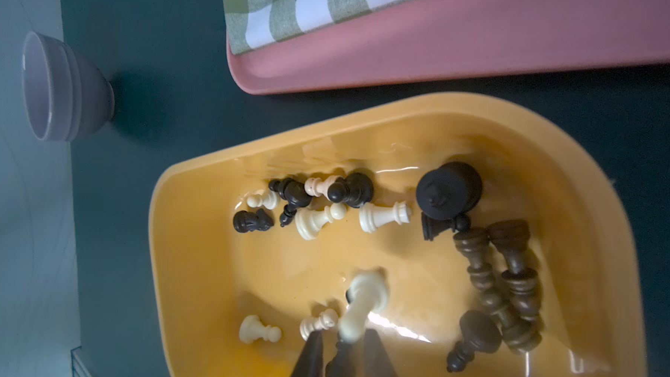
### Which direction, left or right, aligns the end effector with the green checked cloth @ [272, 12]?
left

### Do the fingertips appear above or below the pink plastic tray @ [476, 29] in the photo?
below

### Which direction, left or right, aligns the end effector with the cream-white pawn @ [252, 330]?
left

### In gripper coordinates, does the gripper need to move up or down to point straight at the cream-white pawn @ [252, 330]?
down

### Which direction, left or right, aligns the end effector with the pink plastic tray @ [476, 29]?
right

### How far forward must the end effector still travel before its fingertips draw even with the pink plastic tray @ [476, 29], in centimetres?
~8.1cm

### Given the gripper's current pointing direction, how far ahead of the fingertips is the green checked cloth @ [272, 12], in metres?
~0.145m

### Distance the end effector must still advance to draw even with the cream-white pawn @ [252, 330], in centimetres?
~8.0cm

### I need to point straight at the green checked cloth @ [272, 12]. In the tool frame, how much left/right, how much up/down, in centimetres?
left 4.5cm, up 12.0cm

